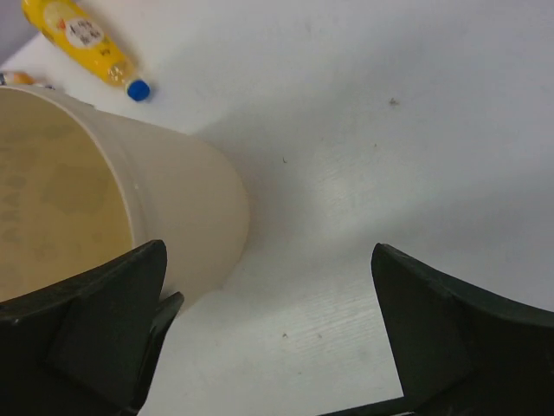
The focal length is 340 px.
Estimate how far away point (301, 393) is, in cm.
43.1
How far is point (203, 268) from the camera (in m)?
0.313
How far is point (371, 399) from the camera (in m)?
0.401
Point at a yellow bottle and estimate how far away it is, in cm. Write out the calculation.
Pixel: (61, 19)
Edge pixels: (75, 60), (101, 28)
Span in pixels = √((101 − 75)² + (60 − 28)²) = 41 px
True span ≈ 5.7 cm
Distance from the camera = focal length × true span / span in pixels = 340 × 5.7 / 41 = 47.3 cm
